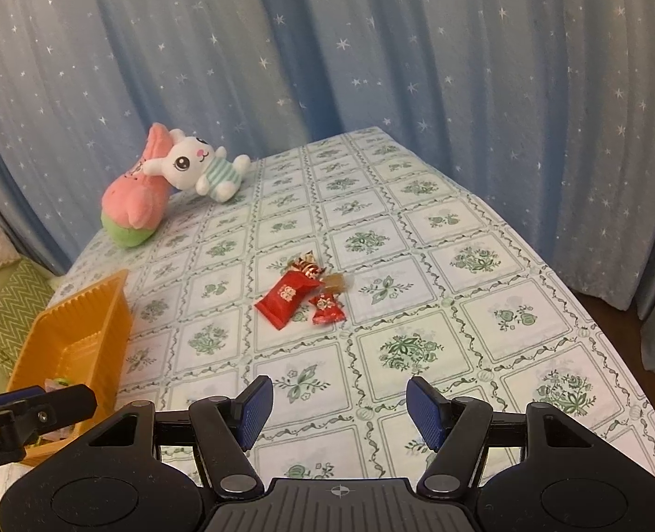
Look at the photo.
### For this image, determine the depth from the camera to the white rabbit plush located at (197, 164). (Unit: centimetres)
59.5

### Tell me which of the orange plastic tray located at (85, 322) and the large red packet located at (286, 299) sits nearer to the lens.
large red packet

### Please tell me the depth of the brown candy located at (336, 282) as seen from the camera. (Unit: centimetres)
36.7

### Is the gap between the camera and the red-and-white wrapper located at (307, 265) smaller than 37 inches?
Yes.

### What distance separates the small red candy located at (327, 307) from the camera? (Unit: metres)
0.335

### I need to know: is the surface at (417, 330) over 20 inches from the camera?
No.

